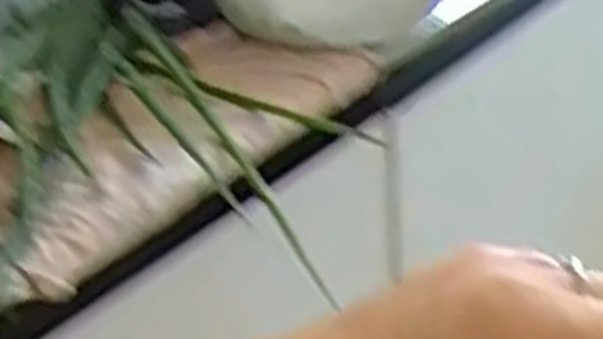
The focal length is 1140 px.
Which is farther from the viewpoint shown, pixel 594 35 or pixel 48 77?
pixel 594 35

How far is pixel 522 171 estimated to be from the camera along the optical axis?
3.753 ft

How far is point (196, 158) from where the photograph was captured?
2.226 feet

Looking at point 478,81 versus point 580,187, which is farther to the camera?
point 580,187

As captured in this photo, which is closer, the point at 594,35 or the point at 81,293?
the point at 81,293

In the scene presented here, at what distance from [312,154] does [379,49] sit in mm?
94

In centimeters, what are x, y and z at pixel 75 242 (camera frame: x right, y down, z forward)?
(-12.5, 4.0, 64.6)

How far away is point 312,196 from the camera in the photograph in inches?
33.57

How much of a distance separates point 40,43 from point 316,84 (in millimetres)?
190

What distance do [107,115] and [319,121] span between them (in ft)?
0.499

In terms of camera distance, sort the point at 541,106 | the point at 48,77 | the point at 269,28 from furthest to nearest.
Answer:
1. the point at 541,106
2. the point at 269,28
3. the point at 48,77

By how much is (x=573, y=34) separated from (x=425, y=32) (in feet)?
1.167

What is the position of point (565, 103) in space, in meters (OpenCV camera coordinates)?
(0.281, -0.070, 1.195)

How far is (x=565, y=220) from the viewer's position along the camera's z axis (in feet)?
4.199

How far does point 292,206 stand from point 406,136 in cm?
13.6

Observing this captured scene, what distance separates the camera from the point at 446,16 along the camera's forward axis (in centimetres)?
90.5

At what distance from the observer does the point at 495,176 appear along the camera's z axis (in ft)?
3.584

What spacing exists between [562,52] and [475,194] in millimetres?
208

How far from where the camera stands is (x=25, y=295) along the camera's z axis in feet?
1.968

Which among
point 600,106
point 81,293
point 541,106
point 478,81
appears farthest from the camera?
point 600,106

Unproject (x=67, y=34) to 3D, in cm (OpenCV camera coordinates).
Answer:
(-15.9, -9.2, 78.9)

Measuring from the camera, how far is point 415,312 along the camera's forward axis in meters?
0.231

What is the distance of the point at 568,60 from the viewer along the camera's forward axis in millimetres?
1183
